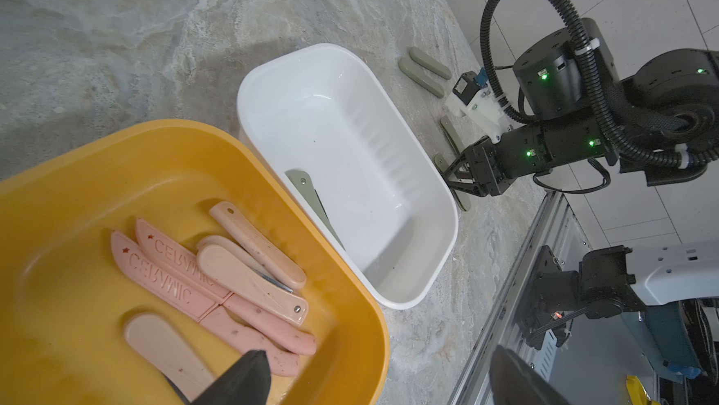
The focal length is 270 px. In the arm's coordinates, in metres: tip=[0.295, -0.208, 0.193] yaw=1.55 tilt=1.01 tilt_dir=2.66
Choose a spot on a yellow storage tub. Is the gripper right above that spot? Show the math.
Yellow storage tub: pixel (80, 386)
Spot straight below the gripper: (265, 335)
Offset right in the image ≈ -0.102 m
Offset up in the image ≈ -0.023 m
Image right, in the arm's axes = (cos(yaw), sin(yaw)) = (cos(1.55), sin(1.55)) = (0.021, 1.000)
Image up, in the arm's axes = (-sin(yaw), cos(yaw)) = (-1.000, 0.021)
Move = offset right × image right + offset up × image up = -0.102 × (0.021, 1.000) + (-0.023) × (-1.000, 0.021) = (0.021, -0.102) m
Target = tip + move = (0.295, -0.208) + (0.021, -0.102) = (0.316, -0.310) m
Length of the move = √(0.021² + (-0.102)²) = 0.104 m
Lined up (within 0.02 m)? 0.104 ≥ 0.02, so no
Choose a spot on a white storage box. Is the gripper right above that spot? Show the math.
White storage box: pixel (323, 123)
Spot straight below the gripper: (265, 335)
Offset right in the image ≈ 0.032 m
Offset up in the image ≈ 0.208 m
Image right, in the arm's axes = (cos(yaw), sin(yaw)) = (cos(1.55), sin(1.55)) = (0.021, 1.000)
Image up, in the arm's axes = (-sin(yaw), cos(yaw)) = (-1.000, 0.021)
Move = offset right × image right + offset up × image up = 0.032 × (0.021, 1.000) + 0.208 × (-1.000, 0.021) = (-0.207, 0.036) m
Target = tip + move = (0.295, -0.208) + (-0.207, 0.036) = (0.088, -0.172) m
Length of the move = √((-0.207)² + 0.036²) = 0.210 m
Lined up (within 0.02 m)? 0.210 ≥ 0.02, so no
